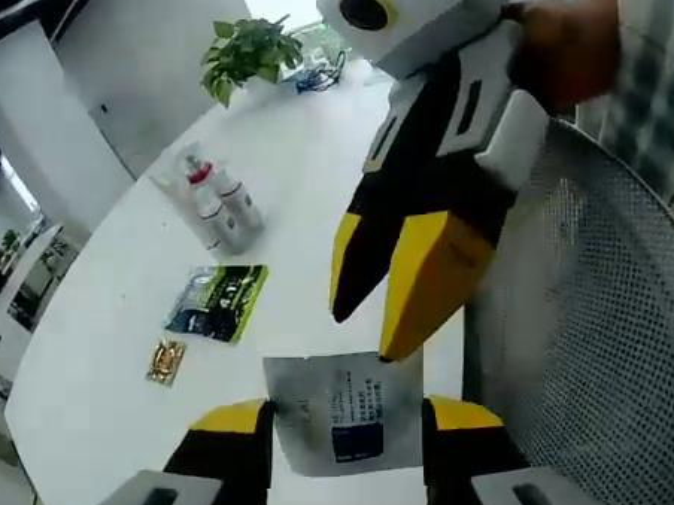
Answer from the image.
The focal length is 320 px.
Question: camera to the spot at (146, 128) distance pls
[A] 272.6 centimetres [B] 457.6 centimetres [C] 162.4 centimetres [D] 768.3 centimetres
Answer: [A] 272.6 centimetres

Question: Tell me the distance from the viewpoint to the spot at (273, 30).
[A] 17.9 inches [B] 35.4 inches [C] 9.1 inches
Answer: [B] 35.4 inches

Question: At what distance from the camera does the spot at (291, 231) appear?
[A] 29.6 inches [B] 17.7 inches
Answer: [B] 17.7 inches

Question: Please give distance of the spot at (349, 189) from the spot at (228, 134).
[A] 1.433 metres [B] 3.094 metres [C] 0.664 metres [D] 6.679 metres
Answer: [C] 0.664 metres

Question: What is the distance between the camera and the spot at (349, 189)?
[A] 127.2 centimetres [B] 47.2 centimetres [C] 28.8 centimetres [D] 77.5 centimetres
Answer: [B] 47.2 centimetres

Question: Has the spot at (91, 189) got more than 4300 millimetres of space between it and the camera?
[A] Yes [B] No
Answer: [B] No

